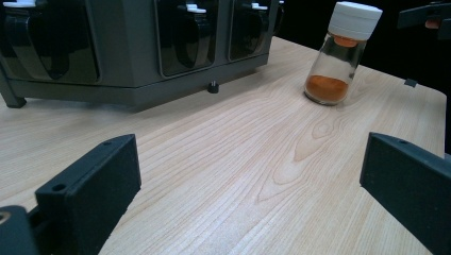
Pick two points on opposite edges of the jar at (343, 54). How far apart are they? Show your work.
Actual span ≈ 5.1 cm
Edges: (322, 46), (359, 60)
Apparent span = sqrt((359 - 322)^2 + (60 - 46)^2) = 40 px
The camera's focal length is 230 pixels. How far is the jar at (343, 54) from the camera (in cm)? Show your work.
Distance from the camera = focal length * actual span / apparent span = 230 * 5.1 / 40 = 29.3 cm
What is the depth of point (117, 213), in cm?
8.3
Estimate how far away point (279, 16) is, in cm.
38.0
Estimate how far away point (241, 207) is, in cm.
18.0
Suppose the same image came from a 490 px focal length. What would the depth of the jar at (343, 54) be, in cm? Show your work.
Distance from the camera = focal length * actual span / apparent span = 490 * 5.1 / 40 = 62.5 cm
